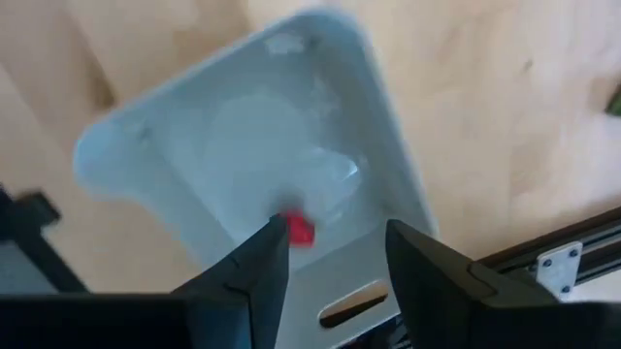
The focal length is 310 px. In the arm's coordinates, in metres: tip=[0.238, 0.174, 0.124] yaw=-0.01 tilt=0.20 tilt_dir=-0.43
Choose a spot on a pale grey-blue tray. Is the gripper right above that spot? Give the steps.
Pale grey-blue tray: pixel (243, 136)
Spot straight below the gripper: (294, 124)
Gap right in the picture ≈ -0.037 m
Gap up in the picture ≈ -0.006 m
Picture right, in the arm's axes = (cos(yaw), sin(yaw)) = (cos(-0.01), sin(-0.01)) = (1.000, -0.010)
Picture up, in the arm's axes = (-sin(yaw), cos(yaw)) = (0.010, 1.000)
Move = gap right · picture right + gap up · picture up = -0.037 · (1.000, -0.010) + (-0.006) · (0.010, 1.000) = (-0.037, -0.006) m
Goal = tip + move = (0.238, 0.174) + (-0.037, -0.006) = (0.201, 0.168) m
Distance to move = √((-0.037)² + (-0.006)²) = 0.037 m
Lined up (within 0.02 m)? 0.037 ≥ 0.02, so no
